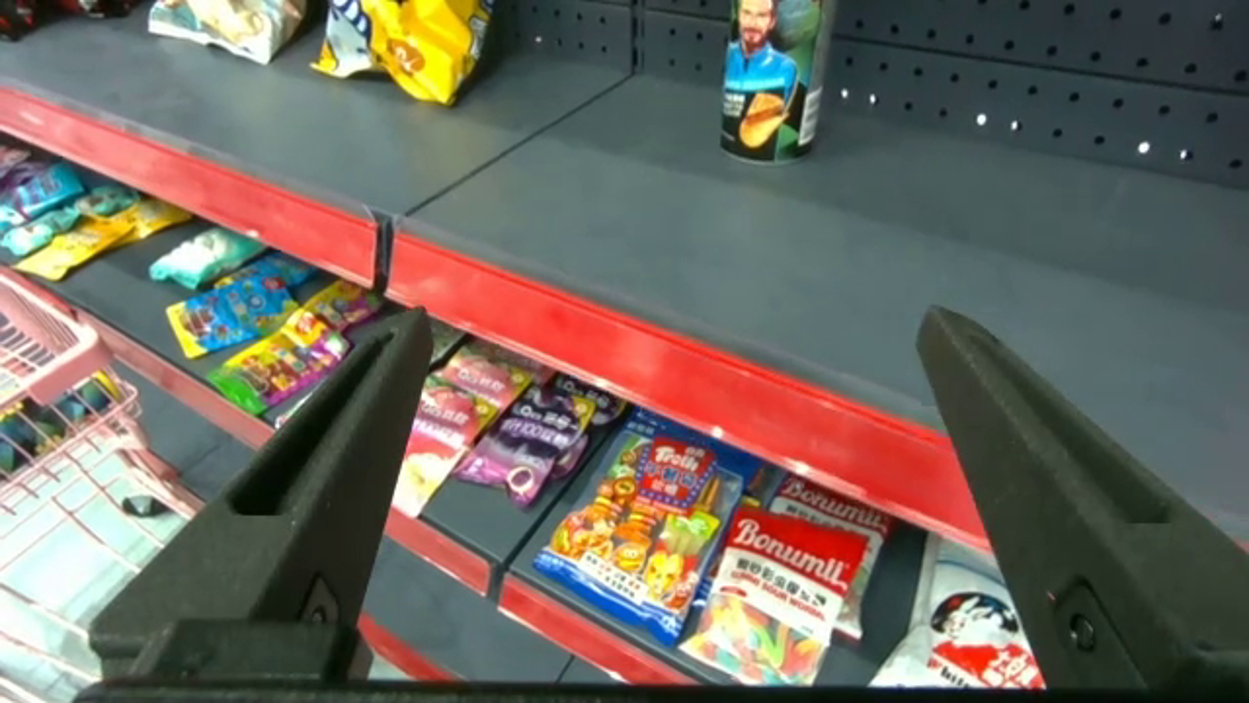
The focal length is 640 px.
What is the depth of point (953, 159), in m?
0.439
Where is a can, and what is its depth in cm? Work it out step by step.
Location: (783, 28)
Endpoints: (724, 73), (821, 84)
Size in pixels = √((821 − 724)² + (84 − 73)²) = 98 px
Real size ≈ 6.0 cm
Depth = focal length × real size / size in pixels = 640 × 6.0 / 98 = 39.2 cm
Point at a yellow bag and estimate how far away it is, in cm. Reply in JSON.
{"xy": [414, 40], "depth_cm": 49.8}
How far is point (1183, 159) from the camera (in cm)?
41.5
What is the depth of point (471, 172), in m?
0.423
